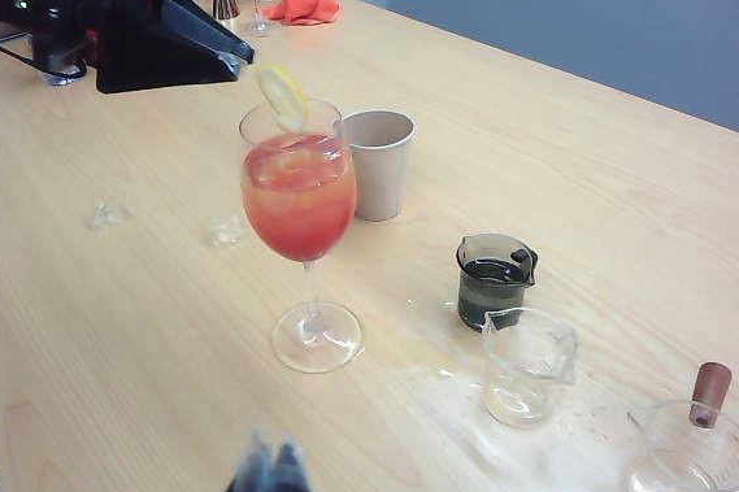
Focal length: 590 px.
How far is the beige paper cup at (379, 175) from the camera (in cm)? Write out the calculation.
Actual span: about 11.0 cm
Endpoints: (379, 110), (379, 220)
Apparent span = 220 - 110 = 110 px
Distance from the camera = focal length * actual span / apparent span = 590 * 11.0 / 110 = 59.0 cm
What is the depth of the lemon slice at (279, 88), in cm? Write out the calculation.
Actual span: about 4.4 cm
Endpoints: (268, 65), (300, 127)
Apparent span = sqrt((300 - 268)^2 + (127 - 65)^2) = 70 px
Distance from the camera = focal length * actual span / apparent span = 590 * 4.4 / 70 = 37.1 cm
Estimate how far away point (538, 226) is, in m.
0.581
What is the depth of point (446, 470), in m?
0.395
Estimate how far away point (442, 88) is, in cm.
82.1
